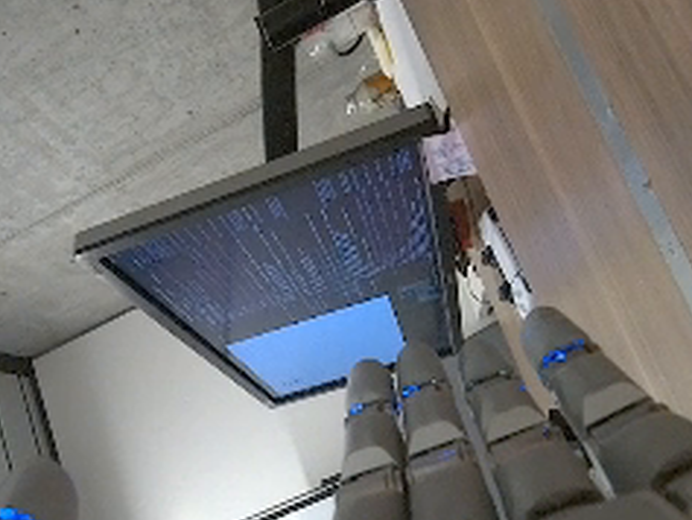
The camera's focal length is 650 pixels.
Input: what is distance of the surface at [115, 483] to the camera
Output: About 230.2 cm from the camera.
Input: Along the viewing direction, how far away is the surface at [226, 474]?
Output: Roughly 225.7 cm.
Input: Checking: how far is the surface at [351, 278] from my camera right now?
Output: 82.4 cm from the camera.
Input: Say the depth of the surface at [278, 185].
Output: I'd say 62.4 cm.
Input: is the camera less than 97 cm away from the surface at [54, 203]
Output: no
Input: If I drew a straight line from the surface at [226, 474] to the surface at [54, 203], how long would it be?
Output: approx 105.9 cm
